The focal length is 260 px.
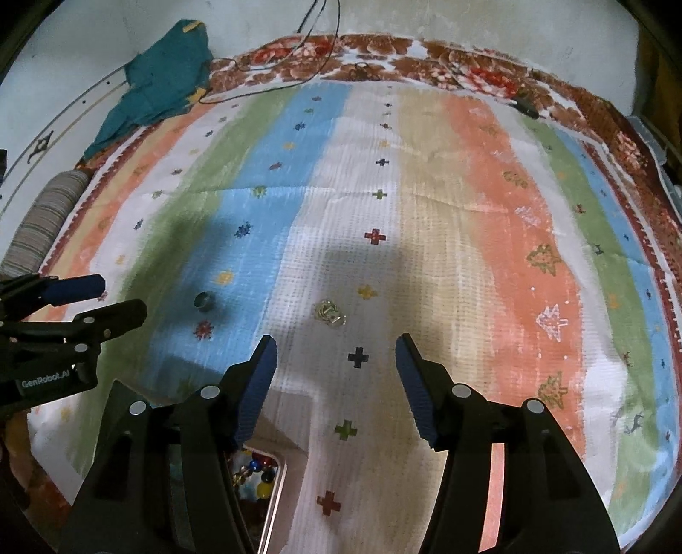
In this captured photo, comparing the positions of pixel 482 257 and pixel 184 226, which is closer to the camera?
pixel 482 257

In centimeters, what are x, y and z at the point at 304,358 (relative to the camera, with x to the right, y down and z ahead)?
(-2.8, 6.2, 19.7)

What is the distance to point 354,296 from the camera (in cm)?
21.9

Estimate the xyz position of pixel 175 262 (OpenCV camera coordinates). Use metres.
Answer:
(-0.185, -0.018, 0.253)

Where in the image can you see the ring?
(203, 301)

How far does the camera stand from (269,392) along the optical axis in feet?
0.605

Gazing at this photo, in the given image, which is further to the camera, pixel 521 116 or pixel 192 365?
pixel 521 116

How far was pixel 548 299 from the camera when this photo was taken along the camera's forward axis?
7.90 inches

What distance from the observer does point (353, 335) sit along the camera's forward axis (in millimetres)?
202

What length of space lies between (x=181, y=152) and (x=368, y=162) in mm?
349

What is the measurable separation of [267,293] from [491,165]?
0.336 metres

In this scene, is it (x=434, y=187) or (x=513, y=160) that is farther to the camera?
(x=513, y=160)

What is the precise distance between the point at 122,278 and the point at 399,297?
0.324 m

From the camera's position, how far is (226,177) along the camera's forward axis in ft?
1.061

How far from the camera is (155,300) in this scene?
0.228 metres

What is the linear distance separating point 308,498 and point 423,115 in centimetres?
53.7

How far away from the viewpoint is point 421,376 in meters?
0.086

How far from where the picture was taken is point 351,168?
0.991 feet
